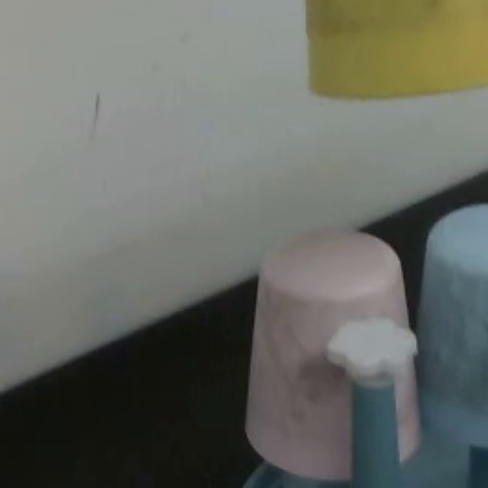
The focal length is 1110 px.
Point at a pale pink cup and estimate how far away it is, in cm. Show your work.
Location: (328, 280)
Edges: (317, 479), (339, 232)
Size in the image = √((339 − 317)² + (479 − 232)²) = 248 px
Physical size ≈ 9.6 cm
Distance = focal length × physical size ÷ size in the image = 1110 × 9.6 ÷ 248 = 43.0 cm
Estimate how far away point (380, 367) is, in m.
0.38
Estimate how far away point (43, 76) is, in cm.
60.5
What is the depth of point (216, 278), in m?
0.73
